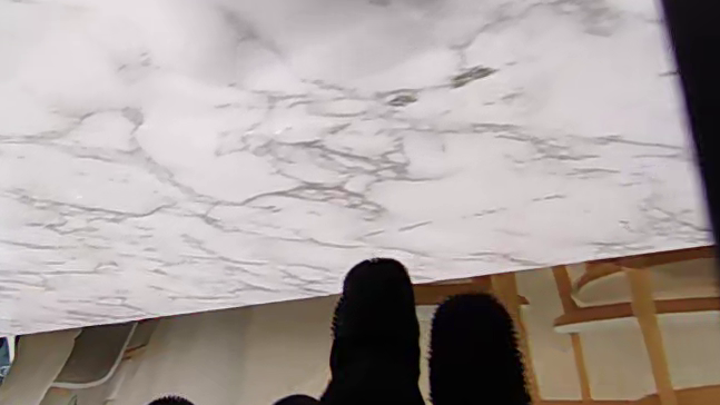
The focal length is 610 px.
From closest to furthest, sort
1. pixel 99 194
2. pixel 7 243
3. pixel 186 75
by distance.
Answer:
pixel 186 75
pixel 99 194
pixel 7 243

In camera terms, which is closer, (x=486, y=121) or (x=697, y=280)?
(x=486, y=121)

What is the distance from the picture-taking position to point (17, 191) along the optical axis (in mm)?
290

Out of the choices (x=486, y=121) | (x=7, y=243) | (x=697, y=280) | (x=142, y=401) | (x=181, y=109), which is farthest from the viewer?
(x=142, y=401)

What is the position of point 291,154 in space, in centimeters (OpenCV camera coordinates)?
(-3.1, -2.1, 26.7)

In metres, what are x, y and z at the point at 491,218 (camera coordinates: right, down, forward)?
(0.069, 0.009, 0.365)

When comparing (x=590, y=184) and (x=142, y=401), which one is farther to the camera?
(x=142, y=401)

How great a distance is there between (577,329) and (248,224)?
1.049 ft

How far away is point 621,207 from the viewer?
35.7 centimetres

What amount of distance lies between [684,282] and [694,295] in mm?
11

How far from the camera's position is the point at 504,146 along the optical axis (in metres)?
0.274

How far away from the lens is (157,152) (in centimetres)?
25.7

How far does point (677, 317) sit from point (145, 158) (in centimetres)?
43.6

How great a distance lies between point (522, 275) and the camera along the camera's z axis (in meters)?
0.580

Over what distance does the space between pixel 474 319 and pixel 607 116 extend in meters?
0.157

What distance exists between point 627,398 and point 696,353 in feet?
0.190

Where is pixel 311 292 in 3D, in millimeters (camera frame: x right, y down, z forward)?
(-46, 81, 551)

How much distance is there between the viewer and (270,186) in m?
0.303

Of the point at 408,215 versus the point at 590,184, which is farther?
the point at 408,215

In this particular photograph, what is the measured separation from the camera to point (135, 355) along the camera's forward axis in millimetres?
787

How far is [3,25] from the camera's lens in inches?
6.48

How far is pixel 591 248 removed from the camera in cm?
43.3

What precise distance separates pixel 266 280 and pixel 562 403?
254 mm
